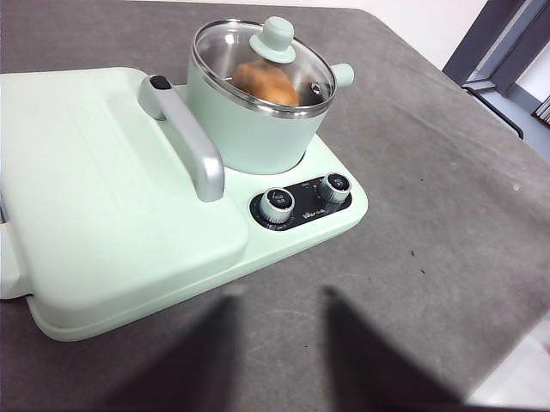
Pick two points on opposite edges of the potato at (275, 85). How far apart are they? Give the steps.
Actual span: about 7.4 cm
Endpoints: (235, 69), (298, 94)
Span in the image = sqrt((298 - 235)^2 + (94 - 69)^2) = 68 px
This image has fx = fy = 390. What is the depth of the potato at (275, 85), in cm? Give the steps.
Depth = focal length * actual span / span in the image = 390 * 7.4 / 68 = 42.4 cm
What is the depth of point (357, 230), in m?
0.504
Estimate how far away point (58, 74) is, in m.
0.384
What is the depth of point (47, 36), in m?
0.551
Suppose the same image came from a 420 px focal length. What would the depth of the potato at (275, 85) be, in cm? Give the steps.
Depth = focal length * actual span / span in the image = 420 * 7.4 / 68 = 45.7 cm
